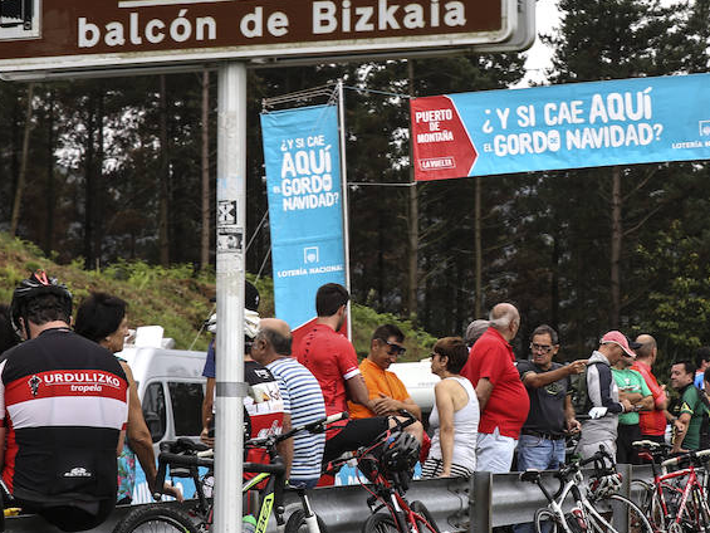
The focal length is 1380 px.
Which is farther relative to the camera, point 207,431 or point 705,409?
point 705,409

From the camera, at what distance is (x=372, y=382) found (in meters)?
9.35

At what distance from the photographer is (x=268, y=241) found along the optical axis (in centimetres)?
5567

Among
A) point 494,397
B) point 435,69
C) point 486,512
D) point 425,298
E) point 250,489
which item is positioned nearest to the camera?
point 250,489

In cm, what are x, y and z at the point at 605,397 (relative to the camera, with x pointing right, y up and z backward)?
(214, -113, -1178)

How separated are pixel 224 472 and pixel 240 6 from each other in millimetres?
1453

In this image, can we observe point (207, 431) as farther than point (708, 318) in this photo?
No

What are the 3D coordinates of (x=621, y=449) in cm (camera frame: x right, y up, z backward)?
(250, -171, -1286)

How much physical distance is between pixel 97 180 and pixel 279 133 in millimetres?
43052

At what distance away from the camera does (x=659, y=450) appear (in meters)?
12.7

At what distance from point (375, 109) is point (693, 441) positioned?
1445 inches

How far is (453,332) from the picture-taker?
2507 inches

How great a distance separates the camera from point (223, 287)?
14.4ft

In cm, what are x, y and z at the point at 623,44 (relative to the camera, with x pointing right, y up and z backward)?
(958, 791, -4880)

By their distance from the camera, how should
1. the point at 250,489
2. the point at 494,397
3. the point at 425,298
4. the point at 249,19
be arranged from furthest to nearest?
the point at 425,298
the point at 494,397
the point at 250,489
the point at 249,19

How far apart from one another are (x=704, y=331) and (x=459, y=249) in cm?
1030

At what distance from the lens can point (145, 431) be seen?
6.59 metres

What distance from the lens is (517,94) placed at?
55.4 ft

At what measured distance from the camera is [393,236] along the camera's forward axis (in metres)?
59.9

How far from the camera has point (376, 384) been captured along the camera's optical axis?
937 cm

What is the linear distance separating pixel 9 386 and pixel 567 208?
51.2m

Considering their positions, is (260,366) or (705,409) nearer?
(260,366)

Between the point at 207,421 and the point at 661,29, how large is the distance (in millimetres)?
42982
